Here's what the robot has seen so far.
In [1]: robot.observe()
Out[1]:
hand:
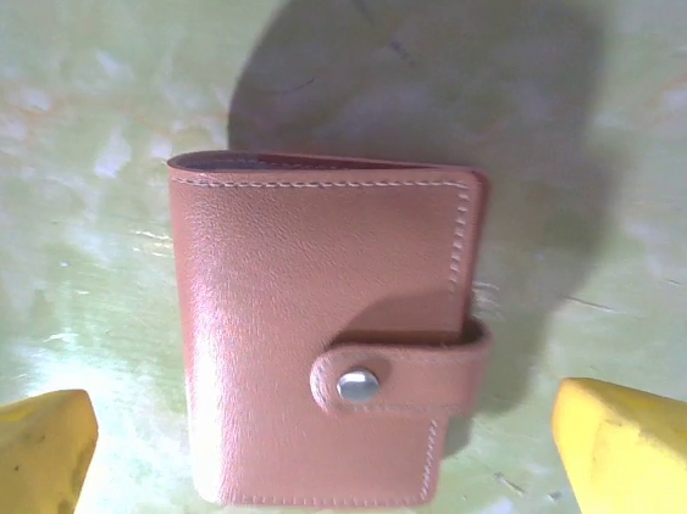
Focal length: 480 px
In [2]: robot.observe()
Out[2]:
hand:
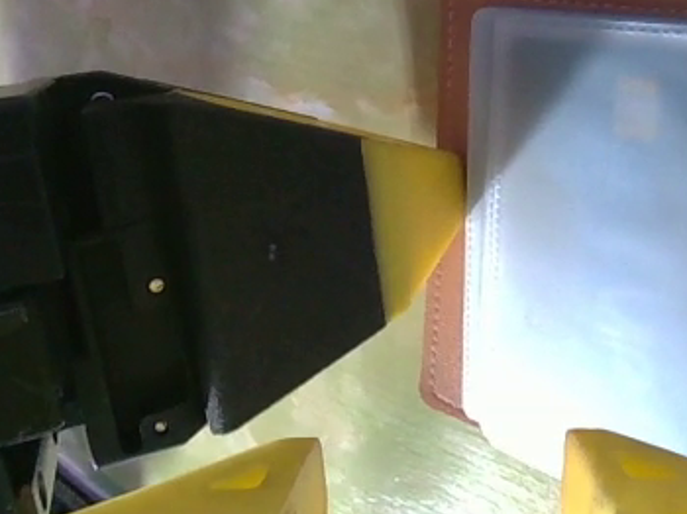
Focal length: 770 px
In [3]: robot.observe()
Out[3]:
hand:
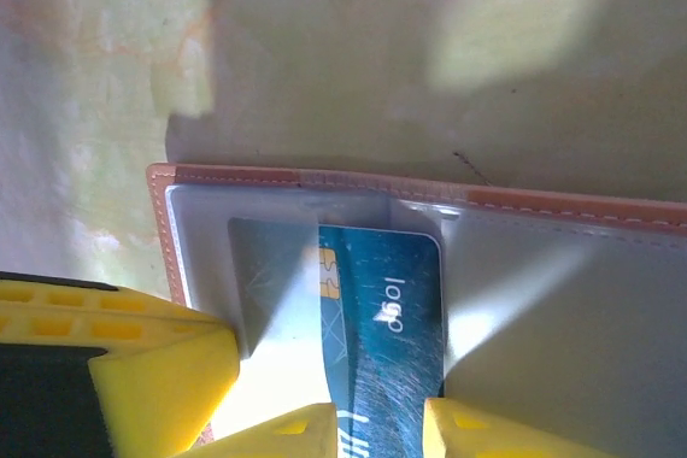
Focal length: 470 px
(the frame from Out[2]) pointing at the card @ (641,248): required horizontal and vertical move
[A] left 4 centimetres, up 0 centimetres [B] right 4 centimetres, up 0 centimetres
[B]
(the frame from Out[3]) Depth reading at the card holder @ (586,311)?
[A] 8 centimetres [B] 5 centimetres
[A]
